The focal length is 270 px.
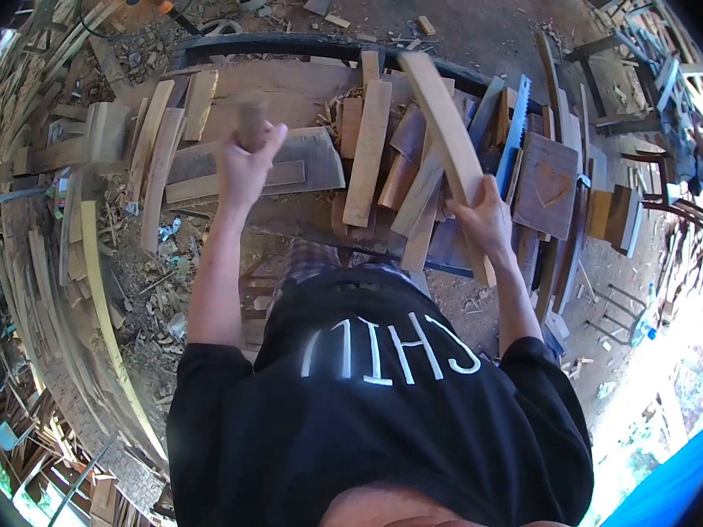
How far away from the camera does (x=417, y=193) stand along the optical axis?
19.38 inches

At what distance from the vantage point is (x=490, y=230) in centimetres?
35.4

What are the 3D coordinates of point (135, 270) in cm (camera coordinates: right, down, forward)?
(-139.1, 4.6, 133.6)

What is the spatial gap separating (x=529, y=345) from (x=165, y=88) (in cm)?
91.4

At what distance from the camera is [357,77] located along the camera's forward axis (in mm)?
503

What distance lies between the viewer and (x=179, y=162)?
0.463m

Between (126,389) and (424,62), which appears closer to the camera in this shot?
(424,62)

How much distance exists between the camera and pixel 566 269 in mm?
548

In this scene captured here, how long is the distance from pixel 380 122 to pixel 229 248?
0.389m

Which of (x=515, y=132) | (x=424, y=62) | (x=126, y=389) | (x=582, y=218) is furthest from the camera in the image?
(x=126, y=389)

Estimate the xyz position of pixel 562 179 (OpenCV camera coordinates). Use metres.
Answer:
(0.503, -0.199, 0.476)

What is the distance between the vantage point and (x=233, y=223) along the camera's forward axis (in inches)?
11.04

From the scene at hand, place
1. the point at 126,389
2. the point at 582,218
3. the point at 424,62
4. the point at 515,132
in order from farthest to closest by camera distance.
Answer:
the point at 126,389 → the point at 582,218 → the point at 515,132 → the point at 424,62

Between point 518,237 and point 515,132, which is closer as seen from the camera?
point 515,132

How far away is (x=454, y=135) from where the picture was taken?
1.189ft

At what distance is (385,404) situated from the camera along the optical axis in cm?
18.7

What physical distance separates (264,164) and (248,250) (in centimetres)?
108.6

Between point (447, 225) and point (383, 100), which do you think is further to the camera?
point (447, 225)

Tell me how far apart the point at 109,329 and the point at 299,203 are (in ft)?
6.402

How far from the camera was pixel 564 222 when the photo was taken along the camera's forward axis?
1.607ft

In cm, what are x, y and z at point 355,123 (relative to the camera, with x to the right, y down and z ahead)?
(1.0, -29.1, 51.0)

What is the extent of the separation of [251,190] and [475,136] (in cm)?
49.2

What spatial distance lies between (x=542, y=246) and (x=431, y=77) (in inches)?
20.16
